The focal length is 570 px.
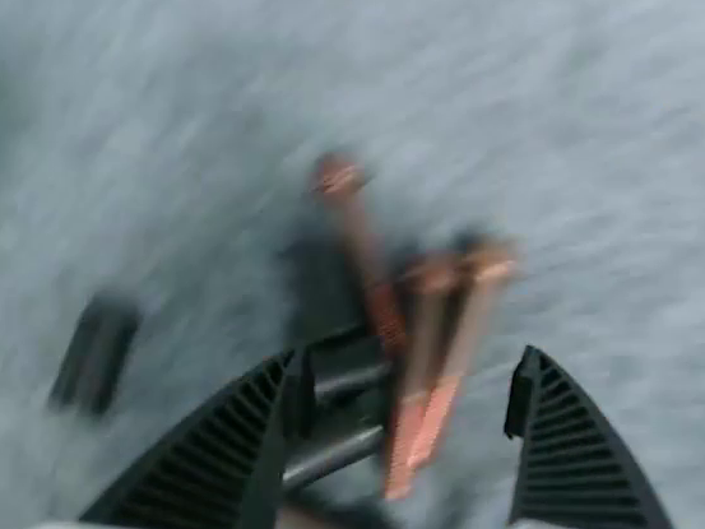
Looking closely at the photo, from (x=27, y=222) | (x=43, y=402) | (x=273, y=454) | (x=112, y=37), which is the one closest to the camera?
(x=273, y=454)

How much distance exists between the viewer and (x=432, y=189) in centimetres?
20.2

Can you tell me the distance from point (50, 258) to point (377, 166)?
12.5 centimetres

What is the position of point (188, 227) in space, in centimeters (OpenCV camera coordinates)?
(-6.0, -1.4, 21.1)

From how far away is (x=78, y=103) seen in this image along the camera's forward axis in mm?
234

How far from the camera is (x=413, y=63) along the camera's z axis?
0.219m

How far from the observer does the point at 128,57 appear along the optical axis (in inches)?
9.36

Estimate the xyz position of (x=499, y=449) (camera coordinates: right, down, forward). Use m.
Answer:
(0.044, 0.055, 0.173)

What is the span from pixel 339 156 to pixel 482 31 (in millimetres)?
75

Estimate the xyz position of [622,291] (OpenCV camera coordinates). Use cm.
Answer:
(8.6, 0.8, 18.2)

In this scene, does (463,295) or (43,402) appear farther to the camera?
(43,402)

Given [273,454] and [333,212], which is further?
[333,212]

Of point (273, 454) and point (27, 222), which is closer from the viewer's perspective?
point (273, 454)

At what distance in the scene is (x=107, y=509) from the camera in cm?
7.8

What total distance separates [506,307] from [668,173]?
0.237ft

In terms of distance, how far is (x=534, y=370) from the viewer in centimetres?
11.5

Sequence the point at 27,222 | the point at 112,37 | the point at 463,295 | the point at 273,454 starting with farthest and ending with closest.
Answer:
the point at 112,37 > the point at 27,222 > the point at 463,295 > the point at 273,454

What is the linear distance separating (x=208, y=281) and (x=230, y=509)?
12.7 centimetres

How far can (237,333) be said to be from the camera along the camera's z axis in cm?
19.6

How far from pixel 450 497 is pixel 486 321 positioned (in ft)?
0.178

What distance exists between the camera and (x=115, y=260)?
0.211 m

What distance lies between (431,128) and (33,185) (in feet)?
0.507

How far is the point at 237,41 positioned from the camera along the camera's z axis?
0.233m
